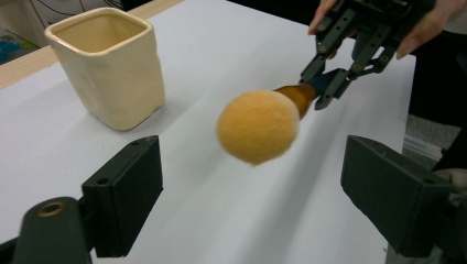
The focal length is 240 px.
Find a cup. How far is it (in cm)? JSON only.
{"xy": [101, 41], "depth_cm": 28.0}
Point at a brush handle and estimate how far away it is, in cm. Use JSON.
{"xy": [301, 92], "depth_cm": 17.3}
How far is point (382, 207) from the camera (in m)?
0.075
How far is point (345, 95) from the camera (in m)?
0.378
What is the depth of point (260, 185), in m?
0.260
